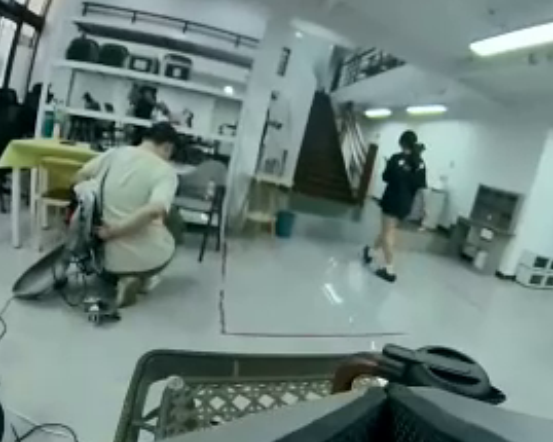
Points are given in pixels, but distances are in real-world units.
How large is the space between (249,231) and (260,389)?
3.274 metres

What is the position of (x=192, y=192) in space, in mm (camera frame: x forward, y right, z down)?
(2896, -757, -256)

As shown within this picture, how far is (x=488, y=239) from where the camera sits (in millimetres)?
3682

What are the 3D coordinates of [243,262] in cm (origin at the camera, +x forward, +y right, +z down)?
(280.0, -29.3, 35.7)

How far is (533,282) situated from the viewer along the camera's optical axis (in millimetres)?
3463

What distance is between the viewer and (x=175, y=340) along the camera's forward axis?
1.595 meters

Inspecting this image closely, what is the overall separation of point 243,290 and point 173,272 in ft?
1.788

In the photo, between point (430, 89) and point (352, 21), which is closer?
point (352, 21)

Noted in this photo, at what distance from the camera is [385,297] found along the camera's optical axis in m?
2.519

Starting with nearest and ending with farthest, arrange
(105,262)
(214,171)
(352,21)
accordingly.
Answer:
(105,262), (214,171), (352,21)

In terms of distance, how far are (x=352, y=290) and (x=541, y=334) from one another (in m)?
1.876

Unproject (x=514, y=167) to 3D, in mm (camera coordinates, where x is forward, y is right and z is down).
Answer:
(3592, 3370, -845)

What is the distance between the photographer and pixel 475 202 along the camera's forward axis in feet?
13.801

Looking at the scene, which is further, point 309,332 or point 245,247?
point 245,247

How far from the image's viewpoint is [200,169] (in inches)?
113.88

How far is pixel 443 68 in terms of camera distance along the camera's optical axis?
11.541 feet

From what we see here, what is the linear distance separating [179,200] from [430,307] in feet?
7.769

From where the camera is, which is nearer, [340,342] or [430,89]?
[340,342]

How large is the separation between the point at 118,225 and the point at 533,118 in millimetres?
4924

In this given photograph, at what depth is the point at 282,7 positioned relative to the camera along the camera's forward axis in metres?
3.256

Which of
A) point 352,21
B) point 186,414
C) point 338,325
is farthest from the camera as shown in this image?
point 352,21

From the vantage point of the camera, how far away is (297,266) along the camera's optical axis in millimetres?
2937

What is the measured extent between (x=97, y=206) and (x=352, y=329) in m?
1.676
